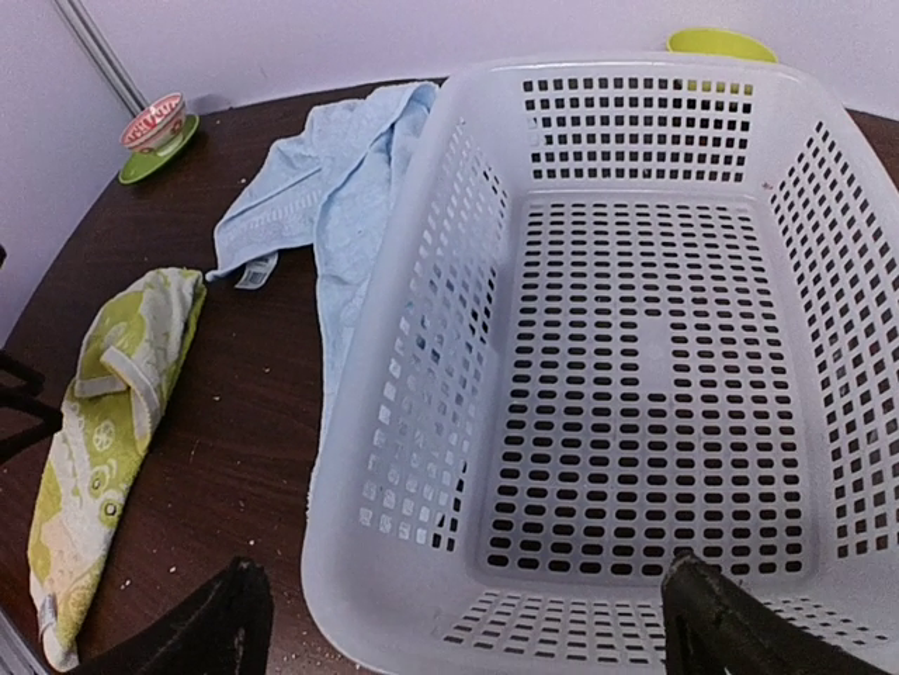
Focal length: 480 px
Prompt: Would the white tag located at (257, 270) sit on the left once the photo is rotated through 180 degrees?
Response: No.

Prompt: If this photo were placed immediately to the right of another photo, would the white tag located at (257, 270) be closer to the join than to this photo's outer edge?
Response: Yes.

